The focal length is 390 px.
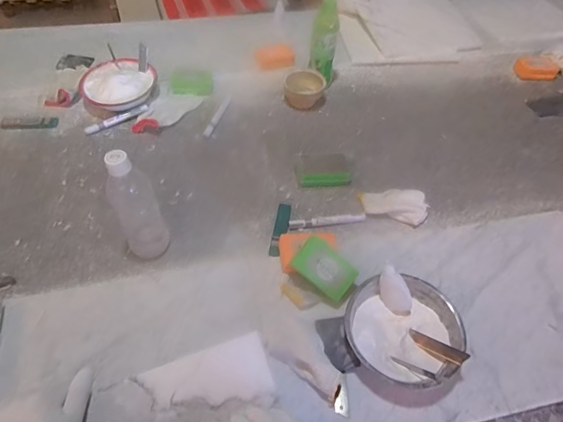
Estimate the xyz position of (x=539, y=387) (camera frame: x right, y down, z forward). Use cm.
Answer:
(36.5, 25.0, 55.9)

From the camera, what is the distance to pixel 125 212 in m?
0.58

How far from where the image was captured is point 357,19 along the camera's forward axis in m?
1.09

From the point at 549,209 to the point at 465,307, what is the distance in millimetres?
310

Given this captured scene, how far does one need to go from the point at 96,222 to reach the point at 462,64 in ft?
3.19

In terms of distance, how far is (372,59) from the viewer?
1054 millimetres

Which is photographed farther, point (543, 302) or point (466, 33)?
point (466, 33)

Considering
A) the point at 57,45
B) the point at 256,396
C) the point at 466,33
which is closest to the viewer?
the point at 256,396

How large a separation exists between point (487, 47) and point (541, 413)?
92.3 cm

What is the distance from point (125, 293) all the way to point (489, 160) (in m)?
0.77

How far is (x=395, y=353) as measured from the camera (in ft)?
1.82

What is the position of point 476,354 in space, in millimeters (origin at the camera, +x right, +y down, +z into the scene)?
(288, 212, 584)

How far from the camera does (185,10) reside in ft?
5.07

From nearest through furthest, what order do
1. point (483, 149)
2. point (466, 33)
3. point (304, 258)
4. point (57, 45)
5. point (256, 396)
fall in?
point (256, 396) → point (304, 258) → point (483, 149) → point (57, 45) → point (466, 33)

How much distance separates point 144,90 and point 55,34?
0.35 metres

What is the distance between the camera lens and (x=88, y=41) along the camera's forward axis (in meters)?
0.99

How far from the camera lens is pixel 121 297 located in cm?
61.8

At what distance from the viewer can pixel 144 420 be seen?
18.87 inches

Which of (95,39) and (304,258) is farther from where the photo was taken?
(95,39)

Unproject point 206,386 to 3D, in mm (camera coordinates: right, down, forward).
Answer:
(-94, 222, 499)

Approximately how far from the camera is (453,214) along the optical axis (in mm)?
746

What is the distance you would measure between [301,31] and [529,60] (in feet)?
2.01
